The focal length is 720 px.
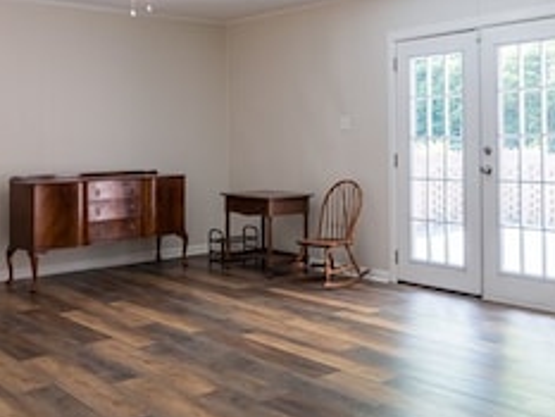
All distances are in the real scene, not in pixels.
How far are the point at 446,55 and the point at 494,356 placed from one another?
2380mm

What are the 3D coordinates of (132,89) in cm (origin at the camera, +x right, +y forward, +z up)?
(-134, 718, 116)

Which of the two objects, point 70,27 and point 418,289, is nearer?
point 418,289

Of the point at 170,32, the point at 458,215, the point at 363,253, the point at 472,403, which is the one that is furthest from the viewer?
the point at 170,32

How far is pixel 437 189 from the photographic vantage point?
17.7 feet

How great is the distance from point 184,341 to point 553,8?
306 cm

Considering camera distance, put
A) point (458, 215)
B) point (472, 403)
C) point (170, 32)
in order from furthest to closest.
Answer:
point (170, 32) → point (458, 215) → point (472, 403)

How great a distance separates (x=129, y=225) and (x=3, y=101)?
4.86 ft

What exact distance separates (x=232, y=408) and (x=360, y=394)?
562 millimetres

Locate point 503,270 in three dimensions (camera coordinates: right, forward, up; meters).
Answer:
(1.59, 4.90, -0.43)

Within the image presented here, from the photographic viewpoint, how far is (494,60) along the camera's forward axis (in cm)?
480

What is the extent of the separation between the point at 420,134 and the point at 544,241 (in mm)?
1361

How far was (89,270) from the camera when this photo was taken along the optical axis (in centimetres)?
695

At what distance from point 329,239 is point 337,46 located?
66.0 inches

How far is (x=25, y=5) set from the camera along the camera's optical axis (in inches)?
259

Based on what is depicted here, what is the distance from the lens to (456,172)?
520 centimetres

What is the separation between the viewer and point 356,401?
3.27 metres

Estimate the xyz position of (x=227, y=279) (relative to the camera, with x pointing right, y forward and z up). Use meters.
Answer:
(-0.36, 6.21, -0.56)

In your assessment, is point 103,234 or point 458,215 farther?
point 103,234

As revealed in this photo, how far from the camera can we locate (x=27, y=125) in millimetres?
6715

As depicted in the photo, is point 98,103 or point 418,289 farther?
point 98,103

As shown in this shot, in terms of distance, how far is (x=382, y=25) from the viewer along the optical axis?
5.73 metres

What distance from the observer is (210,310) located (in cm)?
513
